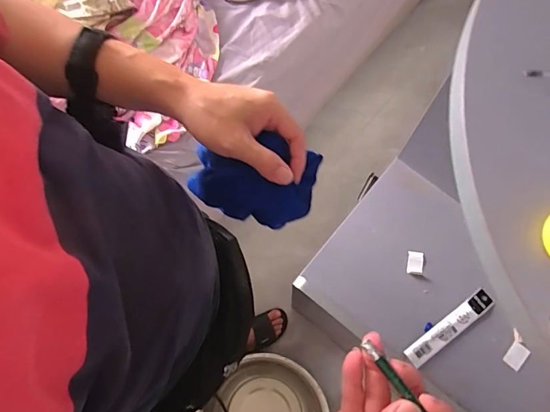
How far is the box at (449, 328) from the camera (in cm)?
60.8
